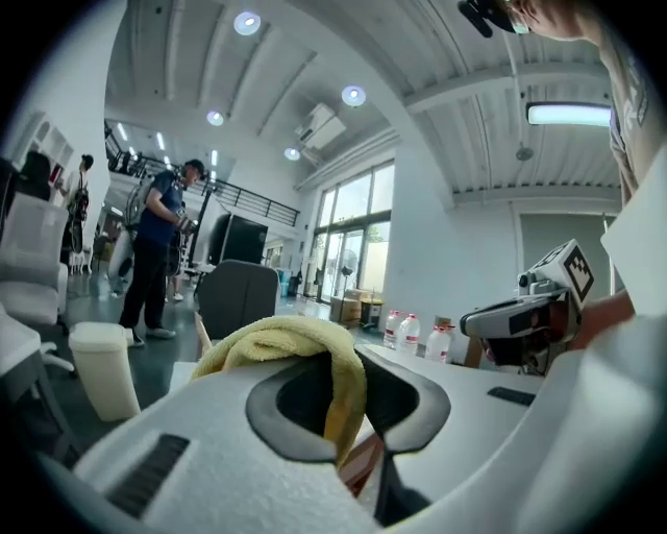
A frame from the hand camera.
point (431, 341)/the cloth near (303, 350) closer to camera:
cloth near (303, 350)
point (327, 277) distance to camera (metres):
4.9
point (436, 272)/point (354, 140) farther from lens:
point (354, 140)
lens-to-point (406, 298) distance (metres):
2.8
